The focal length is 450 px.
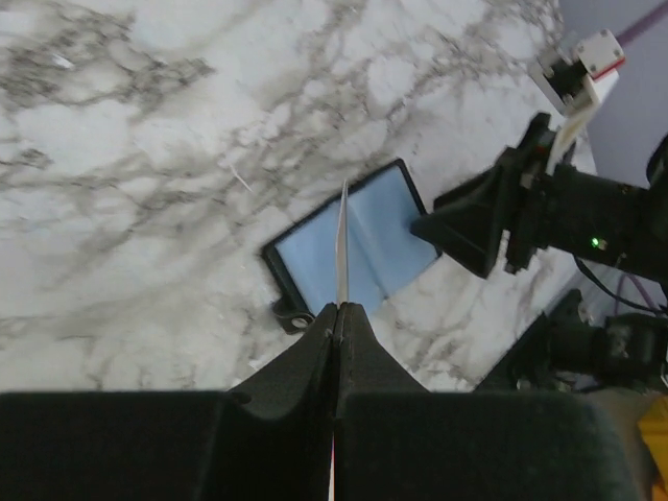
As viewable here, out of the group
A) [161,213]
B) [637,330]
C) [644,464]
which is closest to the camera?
[161,213]

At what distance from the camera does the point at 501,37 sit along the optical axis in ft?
1.749

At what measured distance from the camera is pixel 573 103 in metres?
0.260

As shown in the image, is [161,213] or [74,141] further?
[161,213]

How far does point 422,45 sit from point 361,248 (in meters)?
0.225

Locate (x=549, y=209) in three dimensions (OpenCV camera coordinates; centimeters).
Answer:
(14.4, -2.7, 29.2)

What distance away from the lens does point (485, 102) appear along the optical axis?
20.10 inches

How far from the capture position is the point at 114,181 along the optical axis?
0.281 m

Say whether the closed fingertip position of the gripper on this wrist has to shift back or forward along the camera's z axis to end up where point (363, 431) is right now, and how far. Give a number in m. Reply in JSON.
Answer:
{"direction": "back", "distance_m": 0.117}

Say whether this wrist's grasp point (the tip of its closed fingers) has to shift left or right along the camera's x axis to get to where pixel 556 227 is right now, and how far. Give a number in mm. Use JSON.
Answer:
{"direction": "right", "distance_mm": 147}

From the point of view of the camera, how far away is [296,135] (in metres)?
0.359

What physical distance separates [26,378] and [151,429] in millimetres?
274

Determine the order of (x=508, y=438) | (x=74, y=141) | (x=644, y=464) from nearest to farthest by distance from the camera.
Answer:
(x=508, y=438) → (x=74, y=141) → (x=644, y=464)

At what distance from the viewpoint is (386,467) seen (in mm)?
30

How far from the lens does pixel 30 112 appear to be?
258 mm

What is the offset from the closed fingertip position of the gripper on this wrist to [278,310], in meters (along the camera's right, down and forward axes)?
(-0.044, 0.025, 0.195)

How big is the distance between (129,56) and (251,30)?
0.302 ft

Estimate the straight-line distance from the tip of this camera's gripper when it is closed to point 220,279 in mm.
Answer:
188

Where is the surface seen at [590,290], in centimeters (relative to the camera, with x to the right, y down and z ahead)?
(38.9, 6.1, 65.8)

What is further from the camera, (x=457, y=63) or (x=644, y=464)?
(x=644, y=464)

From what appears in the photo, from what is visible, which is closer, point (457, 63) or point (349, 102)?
point (349, 102)

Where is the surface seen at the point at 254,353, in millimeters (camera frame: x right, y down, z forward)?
(-57, 75, 332)

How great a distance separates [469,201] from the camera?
322 mm

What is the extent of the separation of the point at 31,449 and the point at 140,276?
274 millimetres

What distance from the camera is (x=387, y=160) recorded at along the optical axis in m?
0.416

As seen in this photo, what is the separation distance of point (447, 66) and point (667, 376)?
392 millimetres

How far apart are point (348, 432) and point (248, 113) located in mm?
329
